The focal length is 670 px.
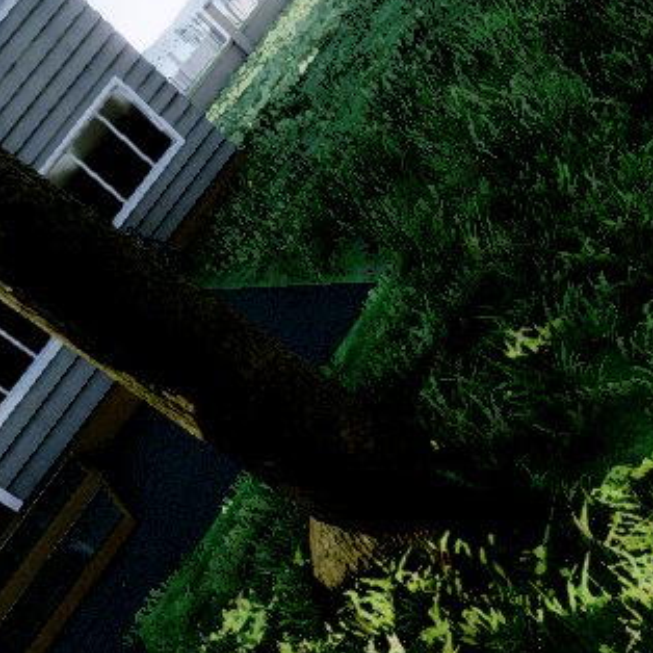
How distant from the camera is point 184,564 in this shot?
4197mm

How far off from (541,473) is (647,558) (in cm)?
63

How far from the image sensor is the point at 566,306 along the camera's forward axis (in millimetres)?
3489

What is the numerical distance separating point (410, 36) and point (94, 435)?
618cm

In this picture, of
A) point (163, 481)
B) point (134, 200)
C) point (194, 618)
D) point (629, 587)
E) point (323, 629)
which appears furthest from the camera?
point (134, 200)

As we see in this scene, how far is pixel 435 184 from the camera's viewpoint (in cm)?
516

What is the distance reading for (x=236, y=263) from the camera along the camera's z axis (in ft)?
27.4

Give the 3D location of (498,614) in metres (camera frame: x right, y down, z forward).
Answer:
(0.64, 1.12, 2.64)

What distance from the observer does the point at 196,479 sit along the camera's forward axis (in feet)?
16.8

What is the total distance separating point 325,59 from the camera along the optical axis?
1233cm

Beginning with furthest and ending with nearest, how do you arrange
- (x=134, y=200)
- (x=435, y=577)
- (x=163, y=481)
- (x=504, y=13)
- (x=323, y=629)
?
(x=134, y=200)
(x=504, y=13)
(x=163, y=481)
(x=323, y=629)
(x=435, y=577)

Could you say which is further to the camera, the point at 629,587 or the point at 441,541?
the point at 441,541

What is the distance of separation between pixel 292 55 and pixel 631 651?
15.6 m

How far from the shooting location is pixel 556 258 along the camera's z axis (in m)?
3.89

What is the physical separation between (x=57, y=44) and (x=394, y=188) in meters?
6.58

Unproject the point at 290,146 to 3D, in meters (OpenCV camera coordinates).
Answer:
(-0.62, -2.61, 10.13)

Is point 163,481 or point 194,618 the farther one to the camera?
point 163,481

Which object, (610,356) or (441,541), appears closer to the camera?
(441,541)

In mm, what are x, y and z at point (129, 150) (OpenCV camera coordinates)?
(-3077, -2689, 10162)

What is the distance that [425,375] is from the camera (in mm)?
3952

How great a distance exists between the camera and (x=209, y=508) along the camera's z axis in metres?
4.67

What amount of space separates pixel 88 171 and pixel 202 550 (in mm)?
7296

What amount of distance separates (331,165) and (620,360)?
5158 mm
